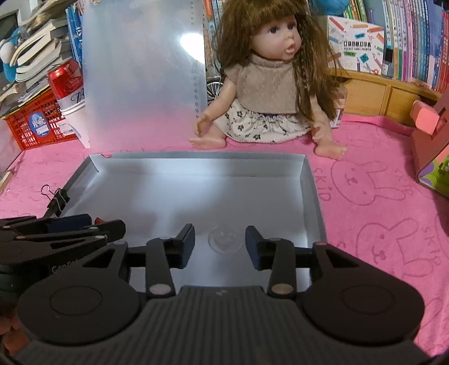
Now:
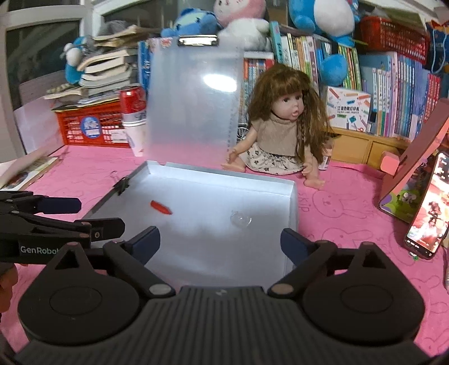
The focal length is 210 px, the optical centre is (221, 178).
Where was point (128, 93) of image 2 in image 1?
[57, 73]
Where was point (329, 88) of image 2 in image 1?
[329, 17]
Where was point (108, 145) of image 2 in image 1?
[60, 140]
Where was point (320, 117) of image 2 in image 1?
[325, 54]
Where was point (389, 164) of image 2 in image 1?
[427, 120]
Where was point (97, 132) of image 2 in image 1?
[46, 128]
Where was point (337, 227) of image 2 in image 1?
[373, 221]
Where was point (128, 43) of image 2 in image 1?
[57, 15]
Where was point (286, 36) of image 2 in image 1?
out of view
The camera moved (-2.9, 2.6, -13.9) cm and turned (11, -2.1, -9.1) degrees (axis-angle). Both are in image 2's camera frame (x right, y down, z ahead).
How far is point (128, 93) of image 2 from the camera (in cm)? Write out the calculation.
Same point in image 1: (57, 73)
Lens distortion: too large to triangulate
Depth ≈ 42.2 cm
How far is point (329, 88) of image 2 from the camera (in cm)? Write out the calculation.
Same point in image 1: (329, 17)
Lens distortion: too large to triangulate
Depth ≈ 40.5 cm
